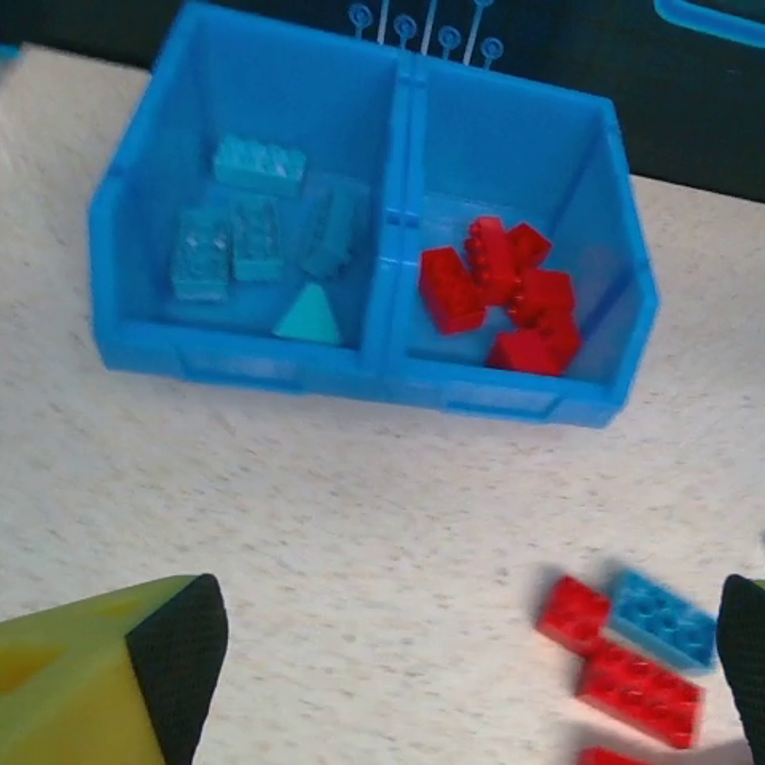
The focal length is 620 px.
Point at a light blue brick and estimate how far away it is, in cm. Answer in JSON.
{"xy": [252, 214], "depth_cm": 43.6}
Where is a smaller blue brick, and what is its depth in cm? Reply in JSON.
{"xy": [649, 617], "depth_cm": 35.1}
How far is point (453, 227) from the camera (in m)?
0.506
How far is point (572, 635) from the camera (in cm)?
33.8
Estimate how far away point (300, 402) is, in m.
0.395
